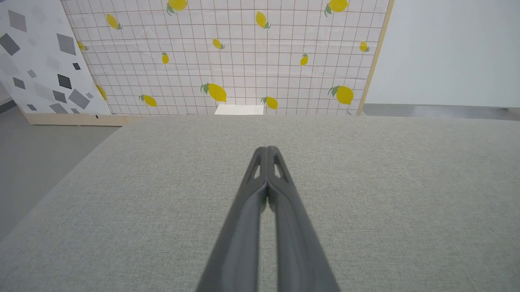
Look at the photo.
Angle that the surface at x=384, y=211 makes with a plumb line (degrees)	90
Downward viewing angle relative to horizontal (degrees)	38
